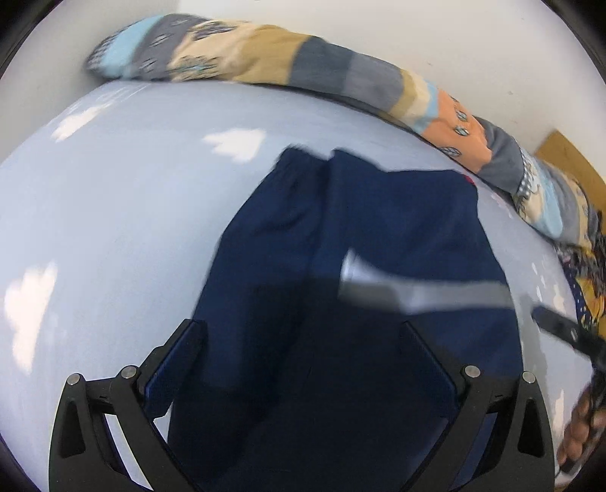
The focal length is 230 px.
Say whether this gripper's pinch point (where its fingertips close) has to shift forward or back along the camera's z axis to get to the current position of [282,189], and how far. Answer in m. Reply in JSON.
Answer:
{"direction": "forward", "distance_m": 0.028}

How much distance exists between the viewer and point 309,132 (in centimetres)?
30.0

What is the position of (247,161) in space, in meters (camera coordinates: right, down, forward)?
(-0.057, -0.097, 0.228)

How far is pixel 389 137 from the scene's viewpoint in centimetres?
37.2

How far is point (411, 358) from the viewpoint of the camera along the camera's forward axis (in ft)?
0.298

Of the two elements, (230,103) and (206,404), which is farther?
(230,103)

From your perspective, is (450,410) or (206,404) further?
(206,404)

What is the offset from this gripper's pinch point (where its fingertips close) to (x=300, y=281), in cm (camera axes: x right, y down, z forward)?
(0.0, -1.9, 0.2)

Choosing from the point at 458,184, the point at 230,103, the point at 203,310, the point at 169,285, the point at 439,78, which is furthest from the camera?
the point at 439,78

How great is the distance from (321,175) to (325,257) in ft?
0.230

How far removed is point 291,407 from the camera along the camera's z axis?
0.096 metres

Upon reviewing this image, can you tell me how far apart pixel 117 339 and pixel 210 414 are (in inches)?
3.05

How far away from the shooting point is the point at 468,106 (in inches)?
27.01

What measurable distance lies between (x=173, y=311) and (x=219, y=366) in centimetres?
5.2

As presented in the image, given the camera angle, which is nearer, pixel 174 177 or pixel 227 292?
pixel 227 292

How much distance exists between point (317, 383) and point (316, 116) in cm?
37.8

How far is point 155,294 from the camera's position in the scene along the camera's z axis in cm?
13.0

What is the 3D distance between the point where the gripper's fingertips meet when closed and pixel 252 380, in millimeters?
47

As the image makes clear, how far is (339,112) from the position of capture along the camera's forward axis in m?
0.385

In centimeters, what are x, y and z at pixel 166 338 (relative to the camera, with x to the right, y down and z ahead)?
(-8.1, 5.1, 11.6)

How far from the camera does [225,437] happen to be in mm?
81

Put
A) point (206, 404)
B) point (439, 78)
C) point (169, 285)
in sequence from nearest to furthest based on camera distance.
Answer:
point (206, 404)
point (169, 285)
point (439, 78)

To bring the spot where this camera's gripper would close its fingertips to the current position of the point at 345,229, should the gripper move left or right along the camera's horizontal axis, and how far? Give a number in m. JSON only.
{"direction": "right", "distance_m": 0.029}

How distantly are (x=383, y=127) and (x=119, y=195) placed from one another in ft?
1.480

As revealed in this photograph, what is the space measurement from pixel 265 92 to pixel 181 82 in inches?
7.99

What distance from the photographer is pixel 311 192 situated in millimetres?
162

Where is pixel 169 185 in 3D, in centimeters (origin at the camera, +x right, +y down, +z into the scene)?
(-12.2, -6.3, 18.5)
